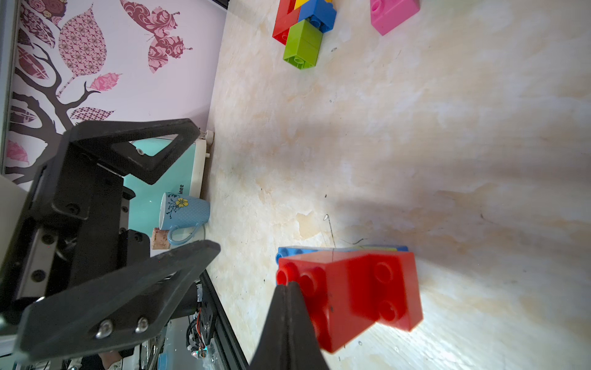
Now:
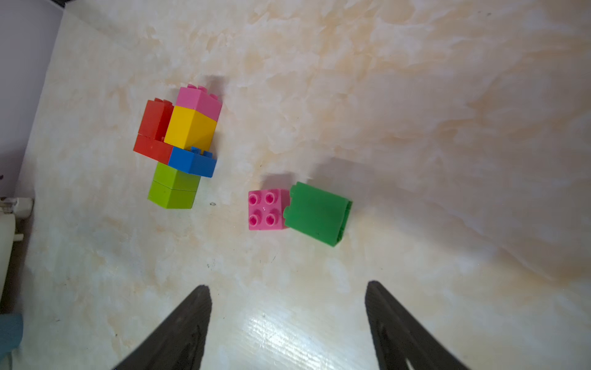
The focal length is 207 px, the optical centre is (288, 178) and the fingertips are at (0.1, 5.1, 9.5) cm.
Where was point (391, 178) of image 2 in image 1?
out of view
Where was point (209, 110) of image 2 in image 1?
out of view
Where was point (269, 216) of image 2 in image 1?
out of view
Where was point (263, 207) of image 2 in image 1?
out of view
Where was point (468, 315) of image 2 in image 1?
out of view
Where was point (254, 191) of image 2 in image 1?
out of view
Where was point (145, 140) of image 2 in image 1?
[280, 22]
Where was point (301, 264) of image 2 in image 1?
[435, 36]
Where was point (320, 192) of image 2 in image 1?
out of view
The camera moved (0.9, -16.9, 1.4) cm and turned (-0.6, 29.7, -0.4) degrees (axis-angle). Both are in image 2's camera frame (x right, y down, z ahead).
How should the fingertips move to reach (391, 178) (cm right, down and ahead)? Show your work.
In image 1: out of view, so can't triangulate
Depth by eye ≈ 15.7 cm
Right of the camera = (x - centre x) * depth / focal length = (391 - 288) * 15.7 / 207 = 7.8 cm
Down from the camera = (y - centre y) * depth / focal length = (178 - 178) * 15.7 / 207 = 0.0 cm
Offset = (right, down, depth) - fingertips = (7.8, 0.0, 15.7) - (0.1, 5.1, 9.5) = (7.7, -5.1, 6.2) cm
Between the fingers? no
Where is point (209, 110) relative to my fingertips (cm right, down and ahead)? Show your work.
In image 1: out of view, so can't triangulate
Depth by eye ≈ 22.0 cm
Right of the camera ≈ -8.3 cm
Down from the camera ≈ -6.7 cm
Offset = (right, down, depth) - fingertips = (-8.3, -6.7, 22.0) - (0.1, 5.1, 9.5) = (-8.4, -11.8, 12.5) cm
Between the fingers? no
